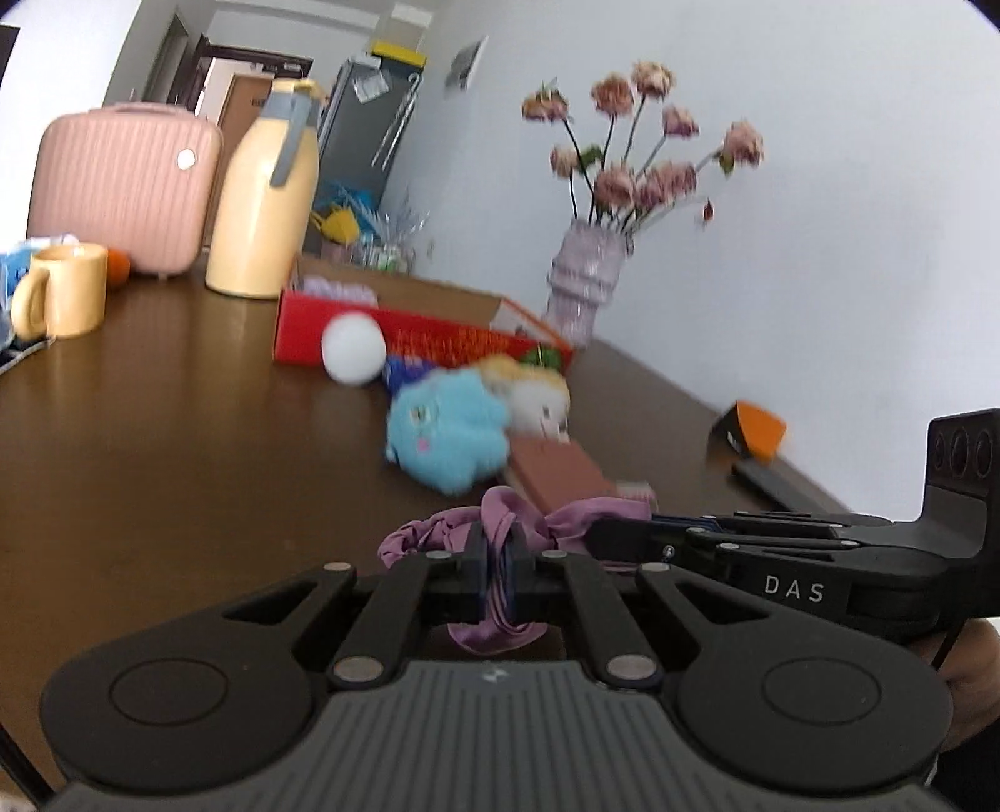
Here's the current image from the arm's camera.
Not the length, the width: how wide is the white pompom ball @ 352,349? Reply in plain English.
Around 6.1 cm, I'd say.

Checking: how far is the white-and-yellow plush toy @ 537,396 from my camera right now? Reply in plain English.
Maybe 38.6 cm.

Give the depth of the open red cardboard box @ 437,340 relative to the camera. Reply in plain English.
Close to 47.2 cm.

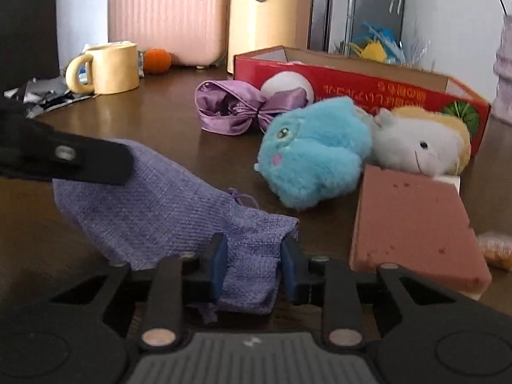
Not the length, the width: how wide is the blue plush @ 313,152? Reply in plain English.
Around 8.7 cm, I'd say.

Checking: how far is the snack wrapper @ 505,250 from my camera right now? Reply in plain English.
Maybe 15.5 cm.

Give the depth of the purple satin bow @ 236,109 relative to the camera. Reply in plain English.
Close to 33.1 cm.

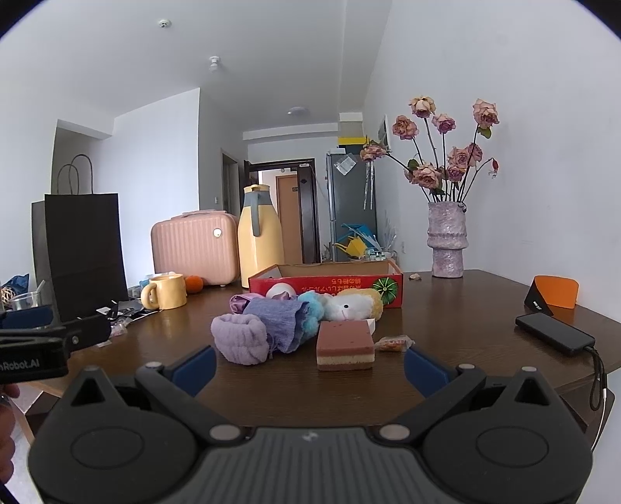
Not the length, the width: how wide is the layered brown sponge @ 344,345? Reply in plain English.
Around 6.9 cm, I'd say.

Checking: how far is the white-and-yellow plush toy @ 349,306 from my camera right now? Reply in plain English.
Maybe 45.3 cm.

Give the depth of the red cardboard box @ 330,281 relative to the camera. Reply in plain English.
Close to 59.9 cm.

